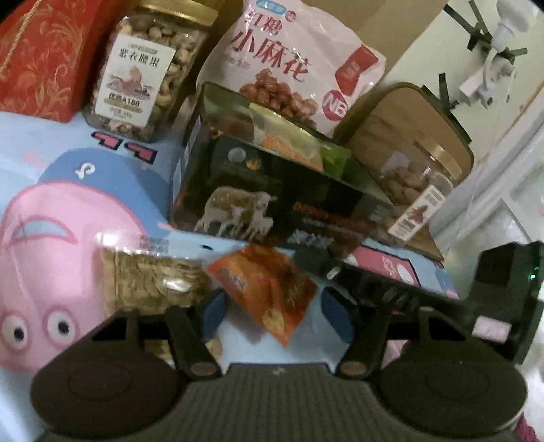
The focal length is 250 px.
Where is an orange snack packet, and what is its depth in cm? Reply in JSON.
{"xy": [272, 299], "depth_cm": 15.9}
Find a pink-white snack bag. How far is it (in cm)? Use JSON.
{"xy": [293, 58], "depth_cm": 23.4}
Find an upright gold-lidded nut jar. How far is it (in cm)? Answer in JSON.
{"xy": [146, 74], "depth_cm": 17.1}
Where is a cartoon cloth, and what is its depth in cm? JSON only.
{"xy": [68, 210], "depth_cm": 12.9}
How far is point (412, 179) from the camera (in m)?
0.306
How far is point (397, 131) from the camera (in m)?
0.386
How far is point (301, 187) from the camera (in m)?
0.179
